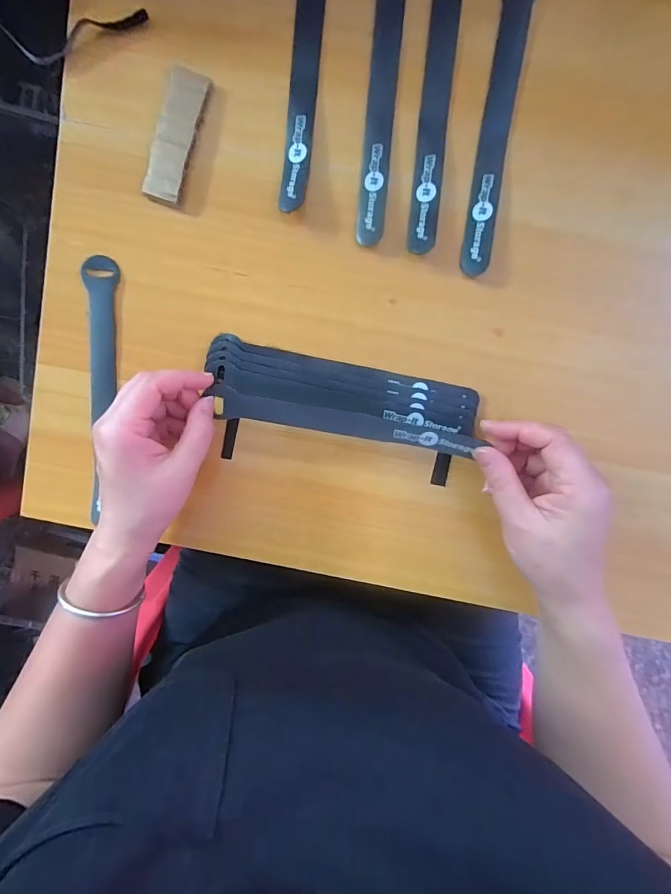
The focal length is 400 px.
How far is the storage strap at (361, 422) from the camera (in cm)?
27.4
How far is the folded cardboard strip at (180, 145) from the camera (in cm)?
28.7
